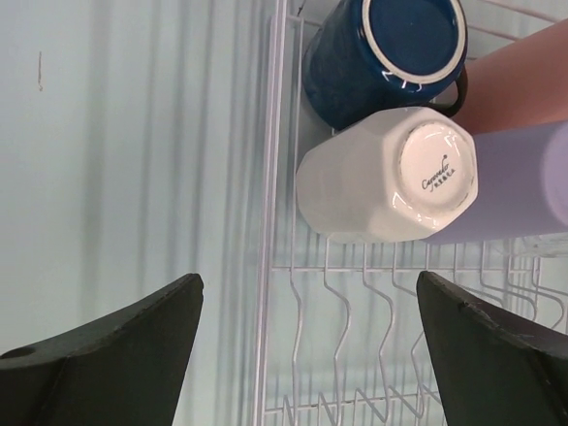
### If an object at the centre and the lavender tumbler at (548, 177) were listed from left to right, would the lavender tumbler at (548, 177) be listed after or before the centre object?
After.

### Which way should I push the lavender tumbler at (548, 177) to get it farther from the blue mug at (380, 53): left or right, from the camera's view?
Right.

### With y pointing up, when moving the mouse from the lavender tumbler at (548, 177) to the blue mug at (380, 53), is the vertical offset negative or positive?
Positive.

